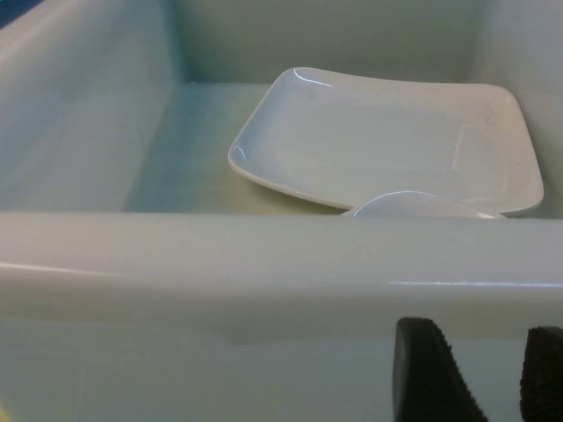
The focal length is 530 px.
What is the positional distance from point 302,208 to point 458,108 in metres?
0.21

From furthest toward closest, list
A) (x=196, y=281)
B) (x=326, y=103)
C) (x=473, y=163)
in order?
(x=326, y=103)
(x=473, y=163)
(x=196, y=281)

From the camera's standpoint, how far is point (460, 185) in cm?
40.1

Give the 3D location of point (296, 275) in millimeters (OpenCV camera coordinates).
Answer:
(4, 16, 131)

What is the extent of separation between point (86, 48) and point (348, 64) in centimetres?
31.2

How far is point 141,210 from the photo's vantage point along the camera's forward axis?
1.284 feet

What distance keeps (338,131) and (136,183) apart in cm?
18.1

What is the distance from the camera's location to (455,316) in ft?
0.43

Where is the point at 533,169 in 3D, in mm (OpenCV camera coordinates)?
(189, -31, 397)

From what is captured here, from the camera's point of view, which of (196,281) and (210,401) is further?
(210,401)

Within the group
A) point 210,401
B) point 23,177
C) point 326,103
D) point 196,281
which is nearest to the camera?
point 196,281

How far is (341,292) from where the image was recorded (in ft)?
0.42

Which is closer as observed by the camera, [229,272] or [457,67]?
[229,272]

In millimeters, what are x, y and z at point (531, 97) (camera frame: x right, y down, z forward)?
(214, -98, 454)

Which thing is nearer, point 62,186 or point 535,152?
point 62,186

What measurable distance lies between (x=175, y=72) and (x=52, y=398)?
41.7 centimetres

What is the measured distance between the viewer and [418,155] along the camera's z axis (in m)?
0.44

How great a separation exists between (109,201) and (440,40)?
39.0cm

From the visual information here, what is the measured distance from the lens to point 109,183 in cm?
37.8

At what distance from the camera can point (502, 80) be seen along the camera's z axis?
506 millimetres

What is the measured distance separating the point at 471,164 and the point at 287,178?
0.487 ft

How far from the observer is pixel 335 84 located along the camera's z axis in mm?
539

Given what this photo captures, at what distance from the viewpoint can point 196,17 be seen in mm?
561
